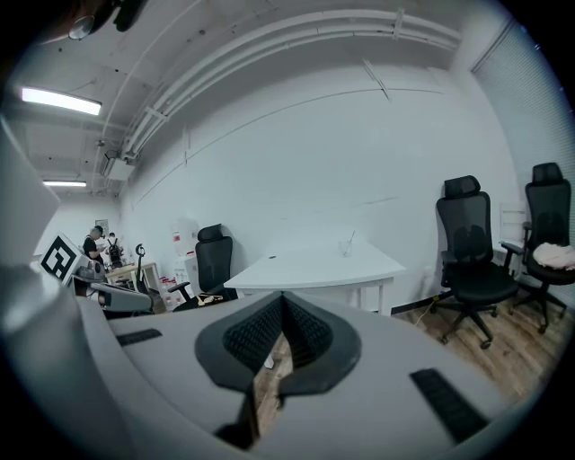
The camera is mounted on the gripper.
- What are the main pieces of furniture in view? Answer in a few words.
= Office chairs and a white table
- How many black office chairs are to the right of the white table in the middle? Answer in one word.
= Two
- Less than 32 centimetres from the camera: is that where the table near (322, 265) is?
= no
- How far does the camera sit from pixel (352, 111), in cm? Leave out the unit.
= 94.4
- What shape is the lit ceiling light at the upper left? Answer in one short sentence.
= It is a long, thin rectangle.
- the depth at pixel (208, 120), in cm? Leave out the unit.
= 137.2
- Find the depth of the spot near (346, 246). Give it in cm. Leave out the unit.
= 80.1
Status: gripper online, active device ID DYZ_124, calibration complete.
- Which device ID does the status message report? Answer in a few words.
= DYZ_124
